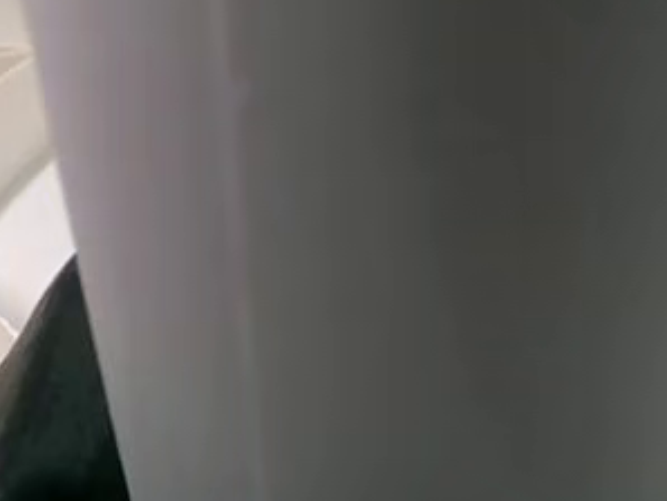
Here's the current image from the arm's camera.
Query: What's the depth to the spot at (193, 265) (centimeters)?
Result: approx. 5.6 cm
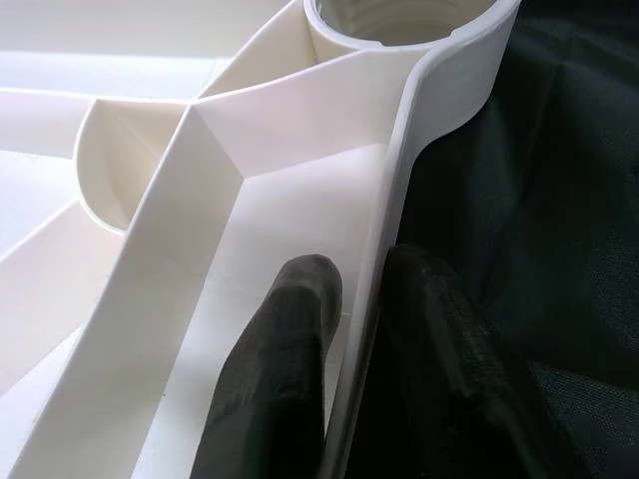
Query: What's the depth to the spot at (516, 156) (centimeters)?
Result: approx. 12.4 cm
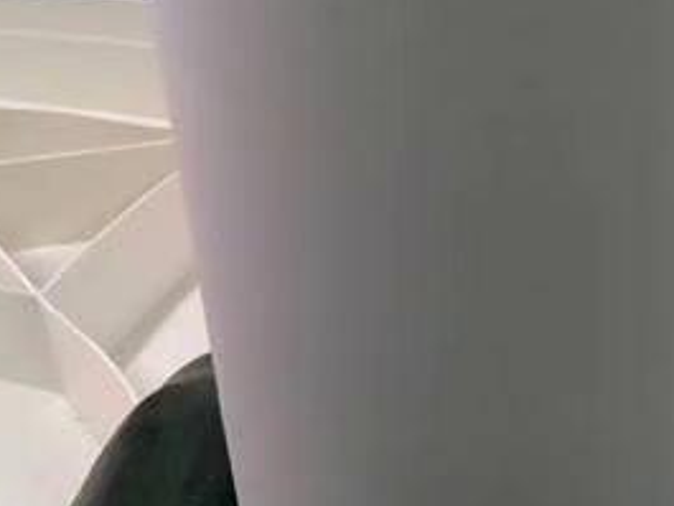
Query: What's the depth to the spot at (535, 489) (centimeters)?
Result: approx. 5.3 cm
